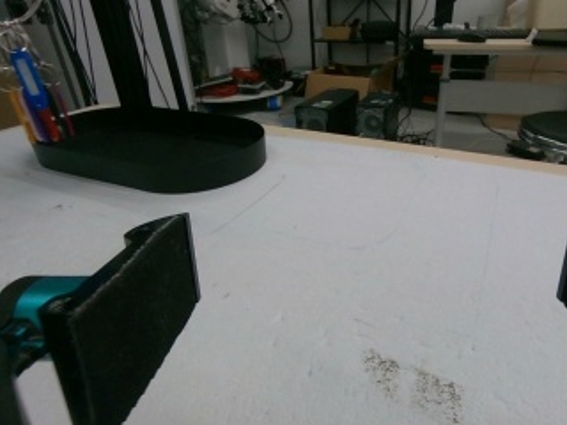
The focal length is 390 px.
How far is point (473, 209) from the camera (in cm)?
33.1
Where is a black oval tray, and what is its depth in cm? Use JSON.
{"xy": [153, 149], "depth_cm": 47.2}
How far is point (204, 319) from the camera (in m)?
0.227
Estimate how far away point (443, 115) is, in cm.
181.2
